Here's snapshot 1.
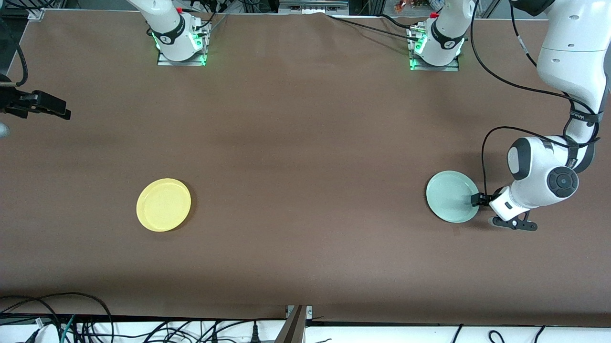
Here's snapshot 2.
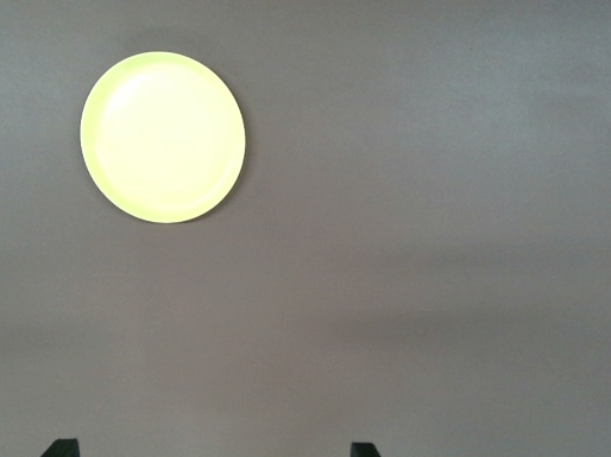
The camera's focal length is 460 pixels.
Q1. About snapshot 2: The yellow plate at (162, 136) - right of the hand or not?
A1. No

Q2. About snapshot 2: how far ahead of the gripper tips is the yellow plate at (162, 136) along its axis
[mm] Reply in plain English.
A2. Roughly 389 mm.

